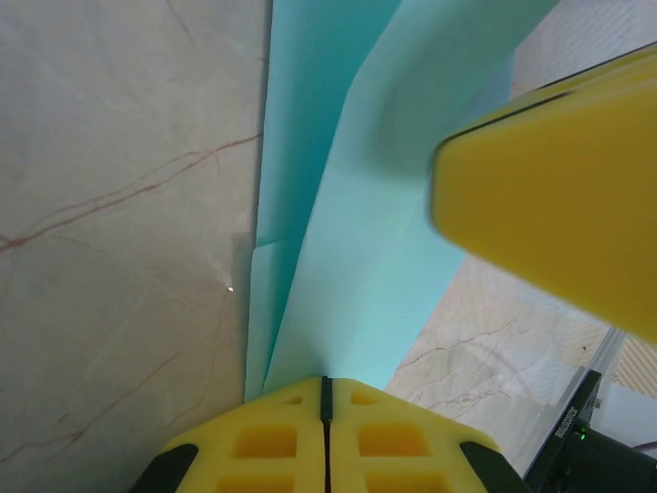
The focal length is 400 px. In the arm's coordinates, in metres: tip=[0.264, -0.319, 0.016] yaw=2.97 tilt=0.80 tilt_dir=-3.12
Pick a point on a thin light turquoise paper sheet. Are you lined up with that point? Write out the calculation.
Thin light turquoise paper sheet: at (375, 269)
Where the gripper would land, going straight down: (317, 395)
Offset right in the image ≈ 0.019 m
Offset up in the image ≈ 0.027 m
Image right, in the arm's axes = (cos(yaw), sin(yaw)) = (cos(2.97), sin(2.97)) = (-0.985, 0.171)
Image up, in the arm's axes = (-sin(yaw), cos(yaw)) = (-0.171, -0.985)
Move = offset right × image right + offset up × image up = 0.019 × (-0.985, 0.171) + 0.027 × (-0.171, -0.985) = (-0.023, -0.023) m
Target = tip + move = (0.264, -0.319) + (-0.023, -0.023) = (0.241, -0.342) m
Distance to move = √((-0.023)² + (-0.023)²) = 0.033 m
Lined up (within 0.02 m)? 0.033 ≥ 0.02, so no
